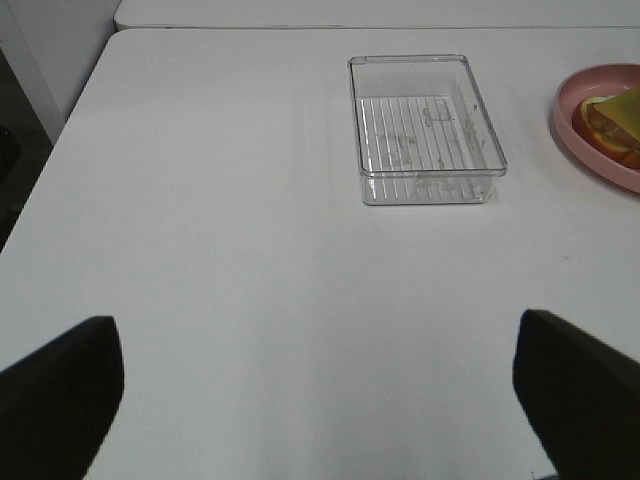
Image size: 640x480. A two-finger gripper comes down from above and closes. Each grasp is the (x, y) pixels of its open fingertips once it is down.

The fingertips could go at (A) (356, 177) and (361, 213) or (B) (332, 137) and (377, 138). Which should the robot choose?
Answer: B

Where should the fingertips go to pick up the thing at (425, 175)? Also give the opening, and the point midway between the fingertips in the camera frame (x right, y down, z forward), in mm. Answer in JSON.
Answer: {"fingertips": [[451, 133], [495, 121]], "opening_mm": 54, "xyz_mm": [165, -96, 523]}

